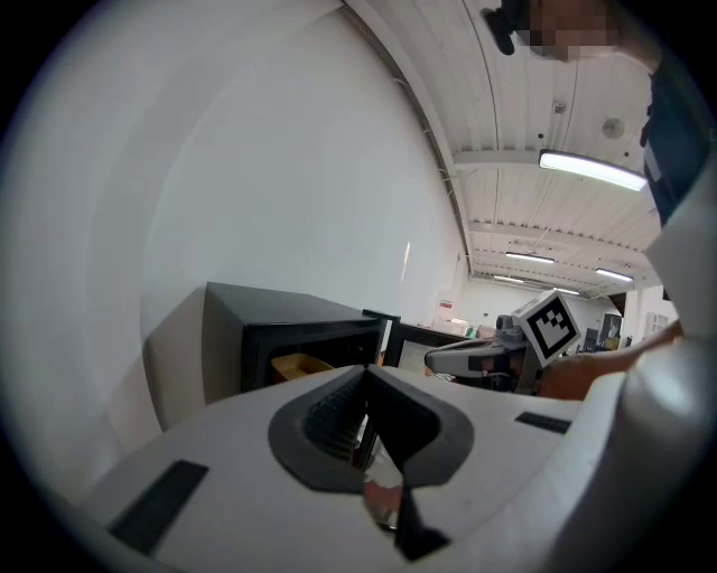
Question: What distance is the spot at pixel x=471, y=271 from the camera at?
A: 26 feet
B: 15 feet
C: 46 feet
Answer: B

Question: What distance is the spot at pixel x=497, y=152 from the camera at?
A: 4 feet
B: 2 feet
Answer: A

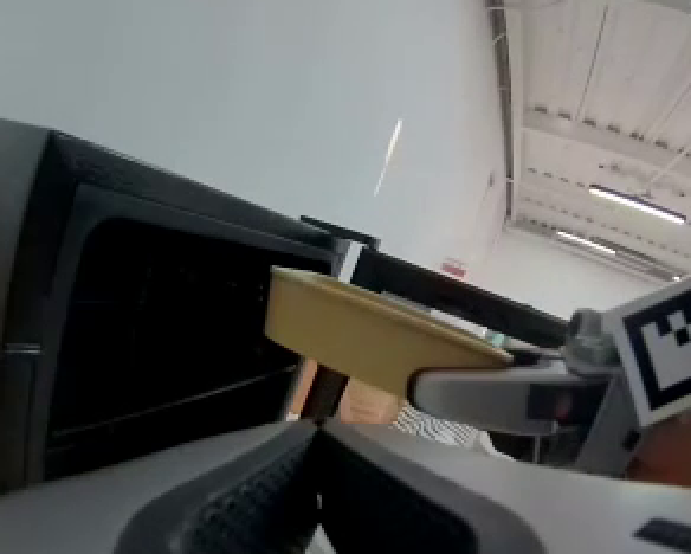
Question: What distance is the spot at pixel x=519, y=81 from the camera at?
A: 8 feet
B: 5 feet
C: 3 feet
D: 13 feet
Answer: A

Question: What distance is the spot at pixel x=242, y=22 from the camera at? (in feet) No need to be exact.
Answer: 2 feet

